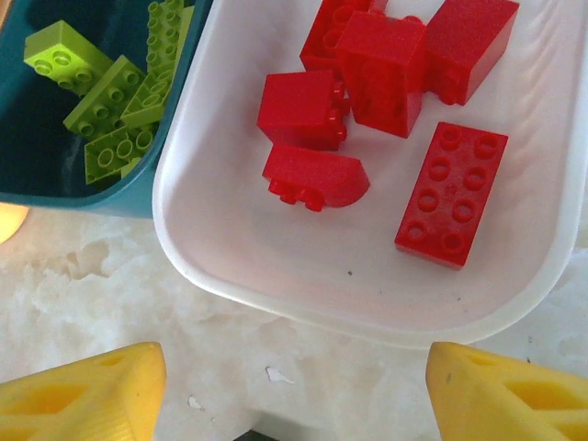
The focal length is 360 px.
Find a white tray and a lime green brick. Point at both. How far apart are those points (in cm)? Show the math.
White tray: pixel (329, 268), depth ≈ 19.4 cm
Lime green brick: pixel (58, 52), depth ≈ 22.2 cm
Gap across the image ≈ 21.1 cm
Depth gap = 22.2 - 19.4 = 2.8 cm
Distance = √(gap across the image² + depth gap²) = √(21.1² + 2.8²) = 21.3 cm
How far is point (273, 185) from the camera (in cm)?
18.8
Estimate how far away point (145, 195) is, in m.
0.187
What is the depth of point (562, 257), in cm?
10.6
